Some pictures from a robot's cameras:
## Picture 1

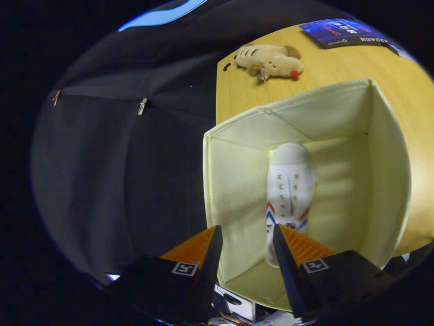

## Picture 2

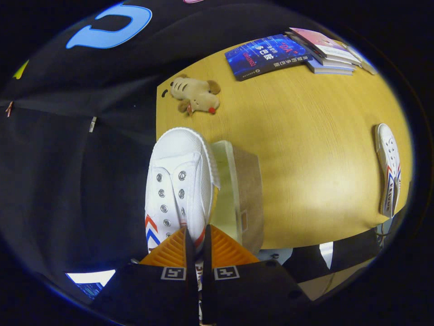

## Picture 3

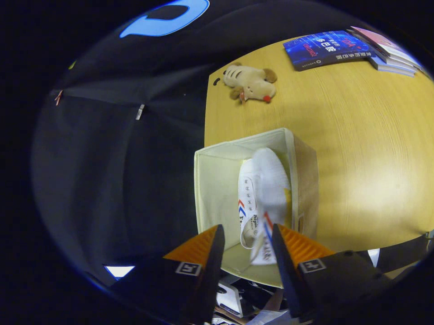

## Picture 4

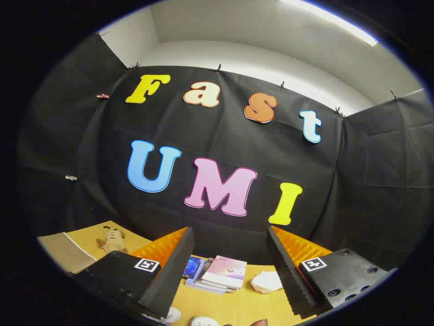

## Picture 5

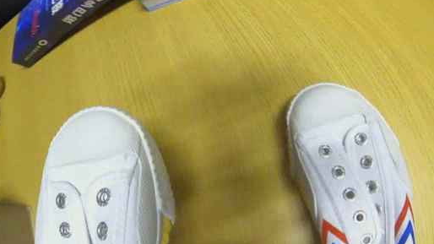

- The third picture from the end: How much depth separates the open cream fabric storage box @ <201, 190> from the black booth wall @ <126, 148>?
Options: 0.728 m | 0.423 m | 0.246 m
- 0.423 m
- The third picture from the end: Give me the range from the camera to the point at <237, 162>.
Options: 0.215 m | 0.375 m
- 0.375 m
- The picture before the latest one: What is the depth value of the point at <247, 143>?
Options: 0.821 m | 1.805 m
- 0.821 m
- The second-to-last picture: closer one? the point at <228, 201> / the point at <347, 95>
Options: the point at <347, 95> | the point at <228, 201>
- the point at <228, 201>
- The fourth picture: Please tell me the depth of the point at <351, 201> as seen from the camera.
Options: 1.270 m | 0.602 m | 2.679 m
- 0.602 m
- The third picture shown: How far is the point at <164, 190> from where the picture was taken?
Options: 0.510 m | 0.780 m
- 0.780 m
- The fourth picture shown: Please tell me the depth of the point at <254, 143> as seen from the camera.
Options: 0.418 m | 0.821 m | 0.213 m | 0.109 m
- 0.821 m
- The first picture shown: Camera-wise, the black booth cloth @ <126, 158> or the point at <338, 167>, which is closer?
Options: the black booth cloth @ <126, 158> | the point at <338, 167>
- the point at <338, 167>
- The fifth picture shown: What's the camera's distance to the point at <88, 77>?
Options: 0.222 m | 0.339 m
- 0.339 m
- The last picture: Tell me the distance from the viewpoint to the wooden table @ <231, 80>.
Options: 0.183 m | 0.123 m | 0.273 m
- 0.273 m
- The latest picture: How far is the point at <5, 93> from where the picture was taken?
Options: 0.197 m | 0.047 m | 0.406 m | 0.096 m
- 0.406 m
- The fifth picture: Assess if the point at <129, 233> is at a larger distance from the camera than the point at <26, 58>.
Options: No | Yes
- No
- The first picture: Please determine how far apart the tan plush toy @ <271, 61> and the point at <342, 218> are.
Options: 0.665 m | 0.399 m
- 0.399 m
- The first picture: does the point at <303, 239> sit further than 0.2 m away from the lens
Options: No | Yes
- No
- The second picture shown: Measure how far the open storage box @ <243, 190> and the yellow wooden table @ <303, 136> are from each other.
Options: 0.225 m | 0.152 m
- 0.225 m
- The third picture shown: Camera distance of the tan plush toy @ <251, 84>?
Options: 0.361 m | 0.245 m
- 0.361 m
